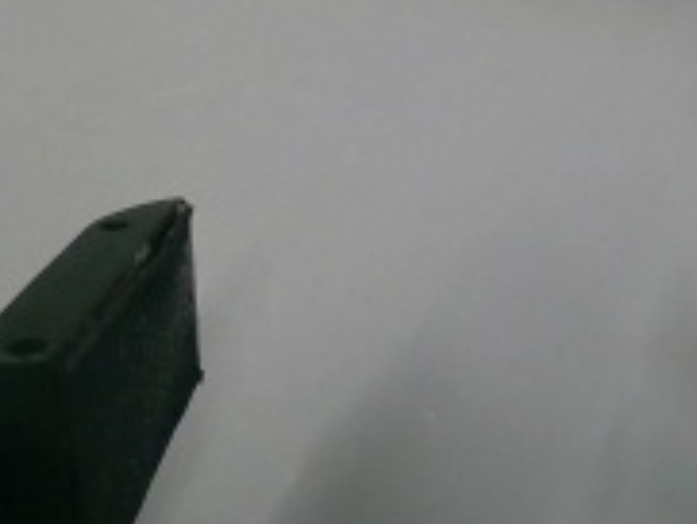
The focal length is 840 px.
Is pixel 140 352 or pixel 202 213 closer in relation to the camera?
pixel 140 352

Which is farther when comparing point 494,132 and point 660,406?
point 494,132

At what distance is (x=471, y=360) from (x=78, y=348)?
0.323ft

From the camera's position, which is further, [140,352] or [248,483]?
[248,483]

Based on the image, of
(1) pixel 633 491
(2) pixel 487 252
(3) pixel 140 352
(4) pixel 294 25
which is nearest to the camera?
(3) pixel 140 352

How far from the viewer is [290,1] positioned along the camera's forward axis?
22.9cm

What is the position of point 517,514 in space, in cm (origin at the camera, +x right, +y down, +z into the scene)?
(2.9, 4.2, 14.1)

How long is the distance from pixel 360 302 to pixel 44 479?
101mm

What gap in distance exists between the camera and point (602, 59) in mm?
199

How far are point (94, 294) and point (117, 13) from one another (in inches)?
7.05

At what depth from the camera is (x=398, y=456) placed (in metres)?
0.150

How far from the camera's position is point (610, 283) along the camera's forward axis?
0.164 meters

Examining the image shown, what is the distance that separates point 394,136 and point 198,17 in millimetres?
75

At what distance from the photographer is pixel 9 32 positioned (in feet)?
0.788

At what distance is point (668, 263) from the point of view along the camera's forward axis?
164 millimetres

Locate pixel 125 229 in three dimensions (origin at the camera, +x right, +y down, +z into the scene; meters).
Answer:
(-0.025, -0.004, 0.095)

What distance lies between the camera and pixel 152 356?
90 mm

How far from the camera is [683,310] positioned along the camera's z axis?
0.158m

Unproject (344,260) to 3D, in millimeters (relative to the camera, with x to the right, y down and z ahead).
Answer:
(-1, -1, 176)

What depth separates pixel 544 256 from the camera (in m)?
0.170

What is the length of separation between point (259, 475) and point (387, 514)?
0.024 m

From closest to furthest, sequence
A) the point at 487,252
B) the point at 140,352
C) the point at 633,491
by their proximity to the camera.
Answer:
the point at 140,352
the point at 633,491
the point at 487,252
